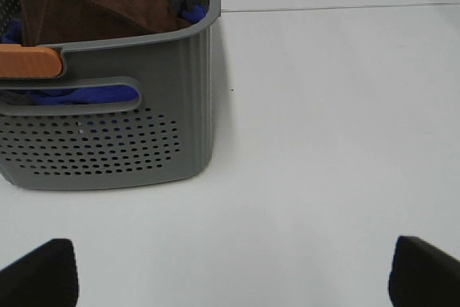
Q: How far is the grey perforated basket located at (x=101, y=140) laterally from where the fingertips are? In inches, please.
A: Left: 4.7 inches.
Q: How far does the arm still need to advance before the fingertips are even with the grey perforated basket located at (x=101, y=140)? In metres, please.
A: 0.252 metres.
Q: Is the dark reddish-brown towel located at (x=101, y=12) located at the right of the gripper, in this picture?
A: No.
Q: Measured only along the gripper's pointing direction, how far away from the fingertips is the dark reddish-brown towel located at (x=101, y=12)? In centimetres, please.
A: 36.4 centimetres.
